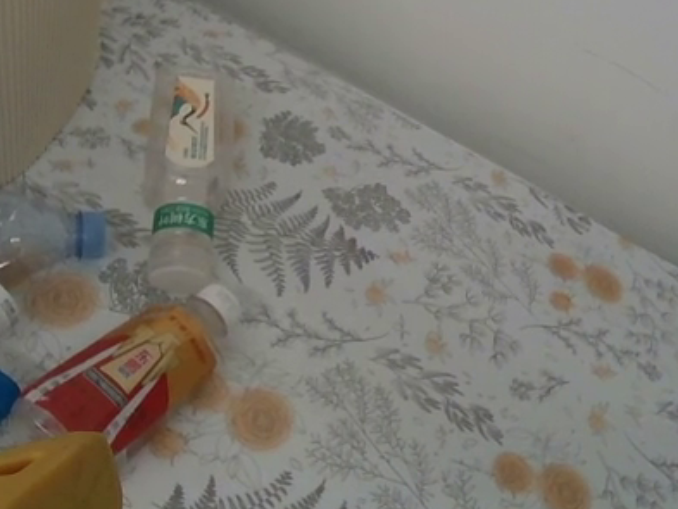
the amber bottle located at (125,368) lateral side relative to the gripper: Left
forward fingertip travel left to the amber bottle located at (125,368): 22cm
